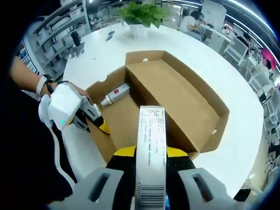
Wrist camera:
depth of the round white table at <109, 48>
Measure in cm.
51.5cm.
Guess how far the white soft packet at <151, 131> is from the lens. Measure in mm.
98mm.
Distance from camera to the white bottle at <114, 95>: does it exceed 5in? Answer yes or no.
Yes.
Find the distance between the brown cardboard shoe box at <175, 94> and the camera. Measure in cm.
22.7cm.
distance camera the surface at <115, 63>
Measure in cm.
41.7cm.
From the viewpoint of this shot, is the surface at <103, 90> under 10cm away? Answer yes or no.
No.
